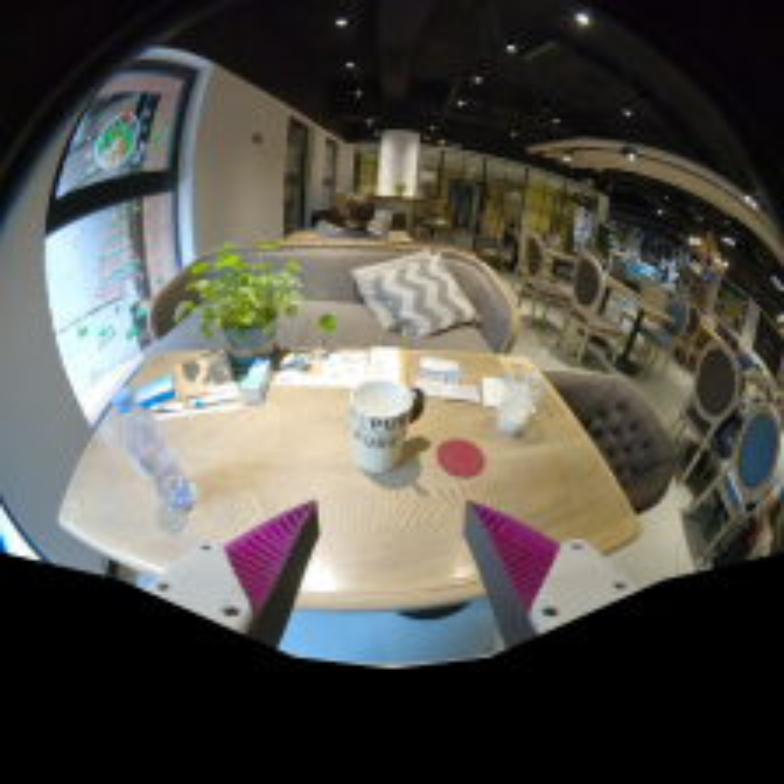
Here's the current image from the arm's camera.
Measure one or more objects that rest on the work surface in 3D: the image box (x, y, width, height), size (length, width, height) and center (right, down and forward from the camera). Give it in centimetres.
1. white mug: [350, 378, 74, 94], [10.8, 9.4, 12.9], [-1.3, 5.8, 48.1] cm

